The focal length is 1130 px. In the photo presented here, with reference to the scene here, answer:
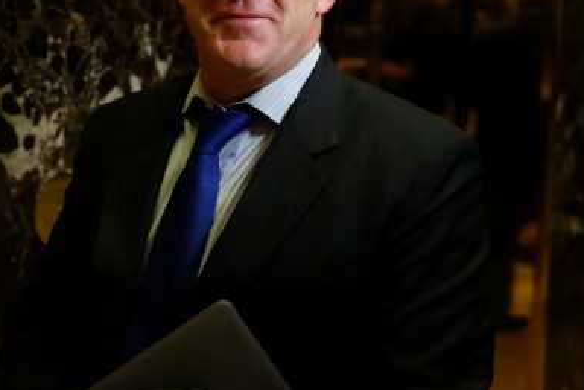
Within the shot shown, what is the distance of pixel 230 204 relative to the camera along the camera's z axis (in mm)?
1520

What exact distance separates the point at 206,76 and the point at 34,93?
759 millimetres

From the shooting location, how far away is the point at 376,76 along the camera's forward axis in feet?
10.2

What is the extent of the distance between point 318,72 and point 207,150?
190 millimetres

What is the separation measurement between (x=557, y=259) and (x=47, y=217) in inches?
82.3

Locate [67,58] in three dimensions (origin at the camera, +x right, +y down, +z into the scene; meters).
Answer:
(-0.46, -0.28, 2.31)

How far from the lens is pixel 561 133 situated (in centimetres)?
375

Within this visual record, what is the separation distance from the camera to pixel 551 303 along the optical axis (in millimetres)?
3786

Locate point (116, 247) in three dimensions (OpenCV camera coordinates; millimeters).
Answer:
(-239, 72, 1549)

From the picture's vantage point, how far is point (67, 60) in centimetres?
231

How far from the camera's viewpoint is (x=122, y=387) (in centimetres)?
135

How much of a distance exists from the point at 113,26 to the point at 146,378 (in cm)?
121

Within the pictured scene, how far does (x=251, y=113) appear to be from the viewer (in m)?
1.56

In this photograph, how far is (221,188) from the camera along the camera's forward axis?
5.06 ft

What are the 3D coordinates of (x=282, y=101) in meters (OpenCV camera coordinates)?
(-0.01, -0.13, 1.55)

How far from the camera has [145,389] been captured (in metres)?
1.35
